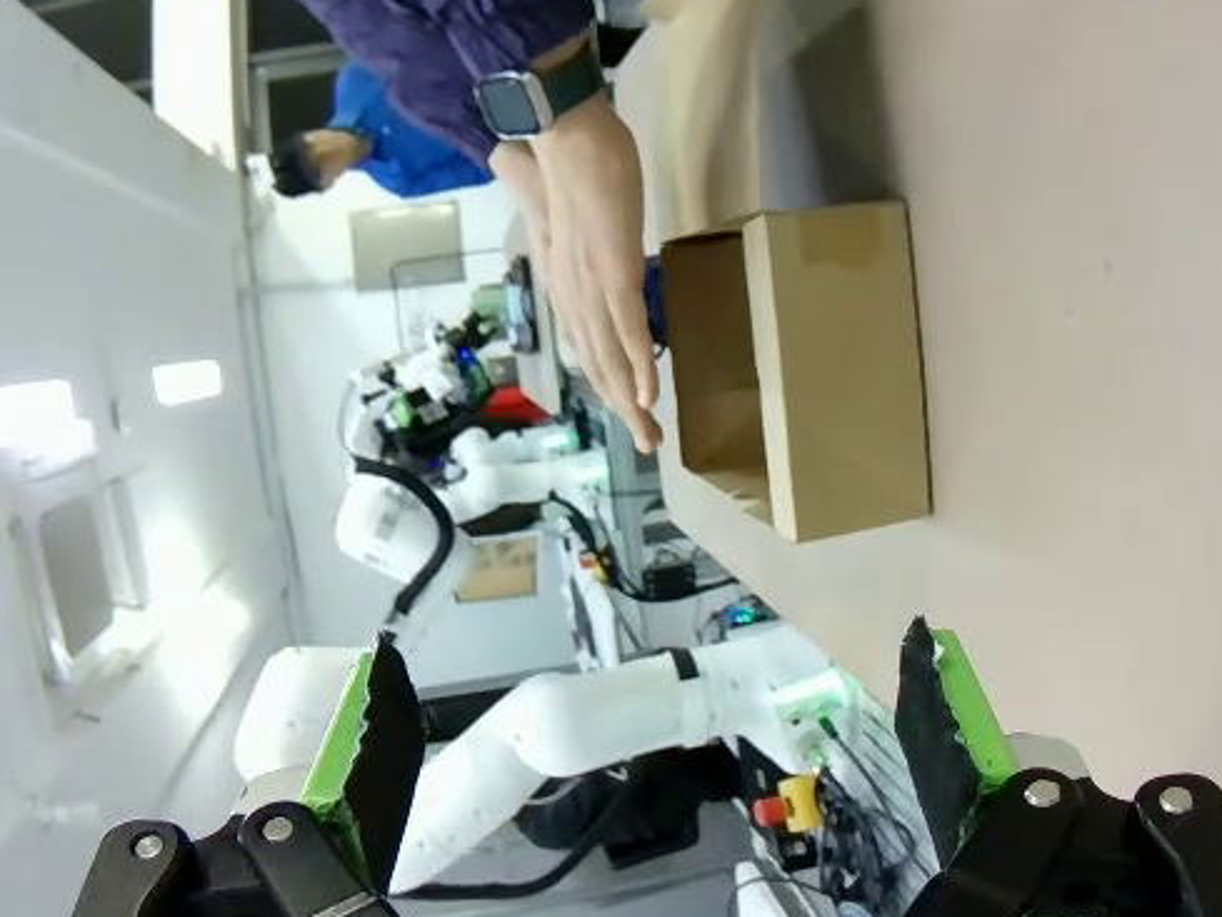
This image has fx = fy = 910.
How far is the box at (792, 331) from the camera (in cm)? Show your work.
Real size ≈ 17.7 cm
Edge pixels: (781, 214), (812, 537)
Size in the image = √((812 − 781)² + (537 − 214)²) = 324 px
Distance from the camera = focal length × real size / size in the image = 910 × 17.7 / 324 = 49.7 cm
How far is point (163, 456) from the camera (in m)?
3.883
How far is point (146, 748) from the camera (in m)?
2.958
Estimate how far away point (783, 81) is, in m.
0.630
